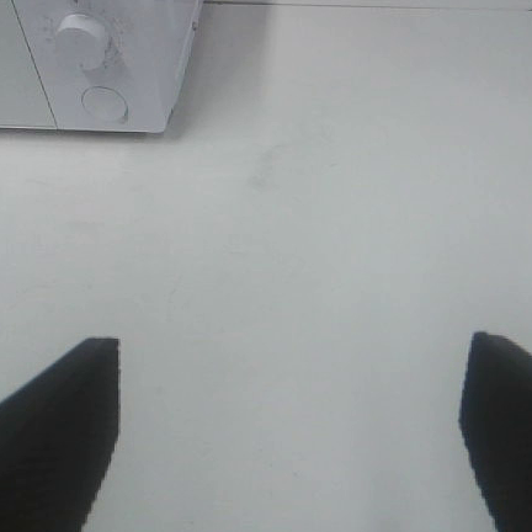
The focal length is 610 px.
1. How far do I need to slide sideways to line up with the microwave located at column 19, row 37?
19.5 centimetres left.
2. Tell me whether the jaws would still fall short of the microwave once pushed 20 centimetres along their axis.
Yes.
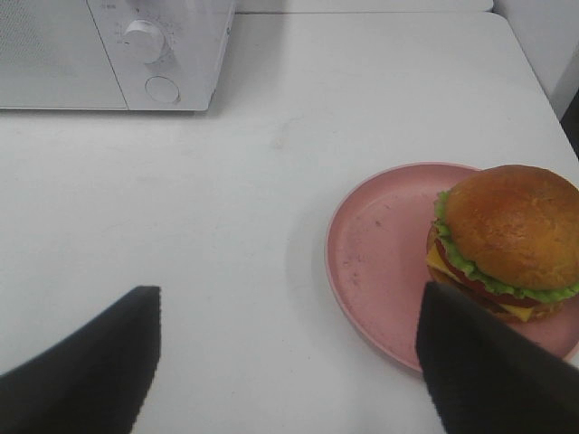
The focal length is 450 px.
3. How far do I need to slide sideways to line up with the round button located at column 161, row 89?
13.2 centimetres left.
4. Tell me whether the jaws would still fall short of the burger once pushed 11 centimetres along their axis.
Yes.
